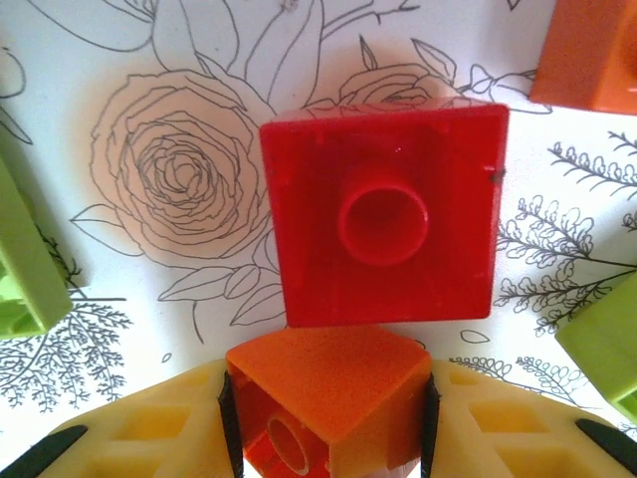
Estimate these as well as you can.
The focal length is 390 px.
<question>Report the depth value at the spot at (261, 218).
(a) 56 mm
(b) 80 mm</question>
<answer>b</answer>
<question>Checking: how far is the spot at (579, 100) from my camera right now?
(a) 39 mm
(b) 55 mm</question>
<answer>b</answer>
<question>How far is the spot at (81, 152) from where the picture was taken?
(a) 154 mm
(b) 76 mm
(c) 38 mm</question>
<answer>b</answer>
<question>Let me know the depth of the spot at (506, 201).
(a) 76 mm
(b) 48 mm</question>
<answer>a</answer>
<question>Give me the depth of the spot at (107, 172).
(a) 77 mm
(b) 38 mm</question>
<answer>a</answer>
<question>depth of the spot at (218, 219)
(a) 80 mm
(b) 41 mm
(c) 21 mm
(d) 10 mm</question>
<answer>a</answer>
